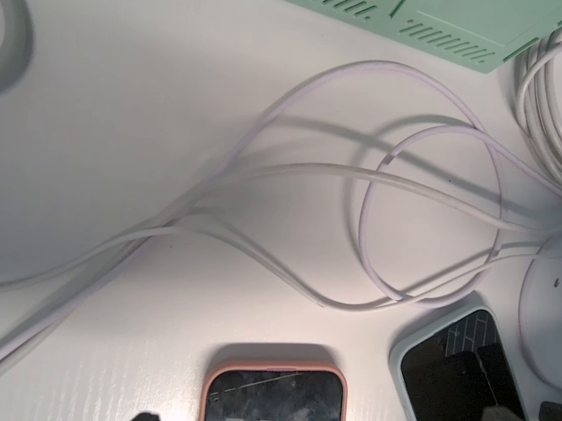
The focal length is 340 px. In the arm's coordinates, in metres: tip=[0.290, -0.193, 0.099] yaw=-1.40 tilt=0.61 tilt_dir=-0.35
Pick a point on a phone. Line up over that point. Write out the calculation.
Phone: pixel (274, 407)
Where the gripper would land: (269, 334)
Offset right in the image ≈ 0.001 m
Offset up in the image ≈ -0.032 m
Image right, in the arm's axes = (cos(yaw), sin(yaw)) = (cos(-1.40), sin(-1.40)) = (0.170, -0.985)
Image up, in the arm's axes = (-sin(yaw), cos(yaw)) = (0.985, 0.170)
Move = offset right * image right + offset up * image up = 0.001 * (0.170, -0.985) + (-0.032) * (0.985, 0.170) = (-0.031, -0.006) m
Target = tip + move = (0.290, -0.193) + (-0.031, -0.006) = (0.259, -0.199) m
Length of the move = sqrt((-0.031)^2 + (-0.006)^2) = 0.032 m
Lined up before moving (within 0.02 m)? 0.032 >= 0.02, so no
